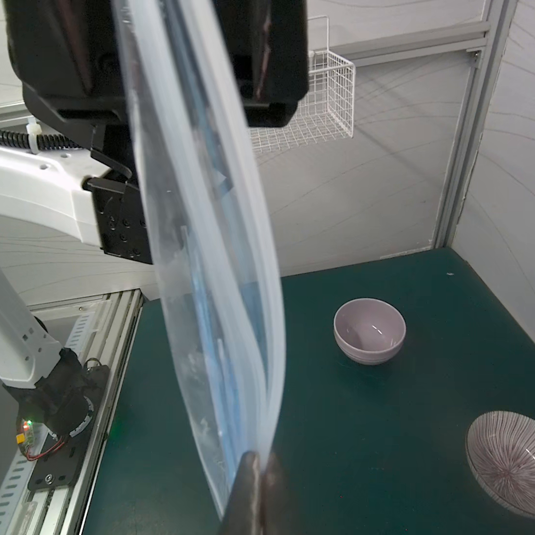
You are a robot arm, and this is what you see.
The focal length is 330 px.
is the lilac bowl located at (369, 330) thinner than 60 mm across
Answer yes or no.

No.

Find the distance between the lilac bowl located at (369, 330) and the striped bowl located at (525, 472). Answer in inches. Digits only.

10.7

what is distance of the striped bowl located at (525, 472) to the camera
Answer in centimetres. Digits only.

40.7

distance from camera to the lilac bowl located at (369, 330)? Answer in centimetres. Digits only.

60.3

